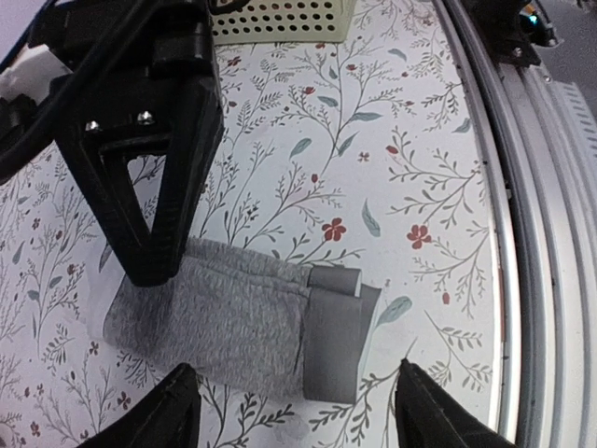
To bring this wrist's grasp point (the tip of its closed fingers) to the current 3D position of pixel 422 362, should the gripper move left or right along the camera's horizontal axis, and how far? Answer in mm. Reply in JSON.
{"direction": "right", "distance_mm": 82}

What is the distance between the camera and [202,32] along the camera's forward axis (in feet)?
0.282

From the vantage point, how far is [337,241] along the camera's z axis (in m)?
0.228

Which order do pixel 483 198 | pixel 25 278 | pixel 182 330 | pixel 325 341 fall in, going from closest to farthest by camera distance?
1. pixel 325 341
2. pixel 182 330
3. pixel 483 198
4. pixel 25 278

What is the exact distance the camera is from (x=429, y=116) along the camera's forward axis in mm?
264

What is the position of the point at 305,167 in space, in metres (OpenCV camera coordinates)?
(0.008, -0.043, 0.260)

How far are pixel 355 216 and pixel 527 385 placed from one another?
0.190 metres

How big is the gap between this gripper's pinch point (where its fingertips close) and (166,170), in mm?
86

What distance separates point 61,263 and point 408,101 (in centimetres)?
38.3

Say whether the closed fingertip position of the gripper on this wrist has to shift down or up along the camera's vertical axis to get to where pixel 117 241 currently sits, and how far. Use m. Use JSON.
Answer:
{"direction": "up", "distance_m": 0.043}

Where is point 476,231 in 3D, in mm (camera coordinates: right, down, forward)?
(135, 8, 212)

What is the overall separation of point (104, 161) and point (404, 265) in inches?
7.52

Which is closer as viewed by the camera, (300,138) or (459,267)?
(459,267)

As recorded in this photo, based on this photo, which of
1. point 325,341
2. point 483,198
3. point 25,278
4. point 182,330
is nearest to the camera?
point 325,341

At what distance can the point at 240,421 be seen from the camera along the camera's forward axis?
183 mm

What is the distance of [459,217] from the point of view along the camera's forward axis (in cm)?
21.9

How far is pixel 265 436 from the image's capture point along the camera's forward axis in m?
0.176

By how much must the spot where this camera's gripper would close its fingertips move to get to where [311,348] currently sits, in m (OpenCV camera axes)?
(0.008, 0.023, 0.080)

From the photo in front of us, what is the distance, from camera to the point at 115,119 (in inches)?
3.96

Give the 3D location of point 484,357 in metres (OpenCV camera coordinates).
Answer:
(0.126, 0.092, 0.173)

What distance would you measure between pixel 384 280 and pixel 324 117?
158 mm

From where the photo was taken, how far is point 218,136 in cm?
13.9

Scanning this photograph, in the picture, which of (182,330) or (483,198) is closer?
(182,330)

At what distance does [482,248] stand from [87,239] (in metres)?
0.352

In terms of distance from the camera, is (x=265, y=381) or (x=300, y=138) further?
(x=300, y=138)

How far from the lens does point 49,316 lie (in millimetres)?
240

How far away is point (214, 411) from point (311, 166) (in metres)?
0.202
